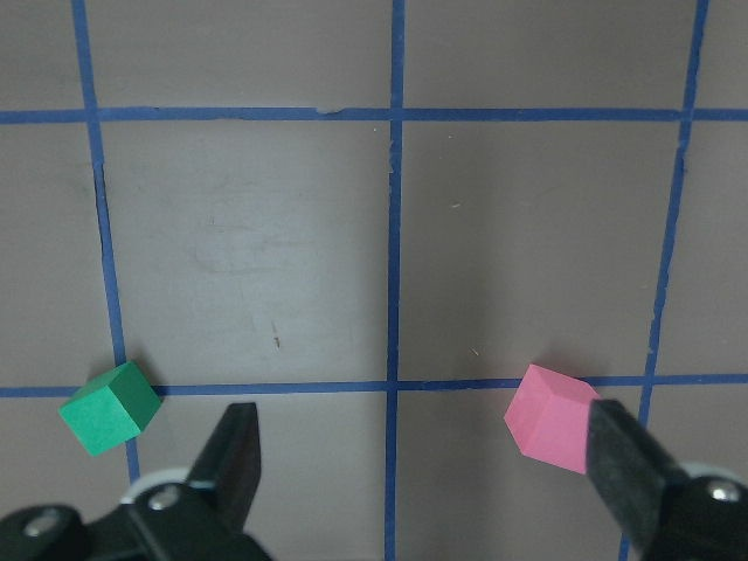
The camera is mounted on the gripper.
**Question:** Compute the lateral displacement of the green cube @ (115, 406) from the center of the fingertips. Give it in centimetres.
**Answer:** left 23.1 cm

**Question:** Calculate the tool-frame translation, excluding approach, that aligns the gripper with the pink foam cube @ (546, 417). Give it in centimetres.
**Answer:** right 11.5 cm / down 13.1 cm

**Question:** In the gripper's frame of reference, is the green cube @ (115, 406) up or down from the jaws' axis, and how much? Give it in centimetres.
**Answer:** down 11.8 cm

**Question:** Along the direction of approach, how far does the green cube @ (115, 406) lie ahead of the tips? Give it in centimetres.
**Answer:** about 25.2 cm

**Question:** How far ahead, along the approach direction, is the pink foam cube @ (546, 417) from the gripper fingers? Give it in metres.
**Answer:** about 0.267 m

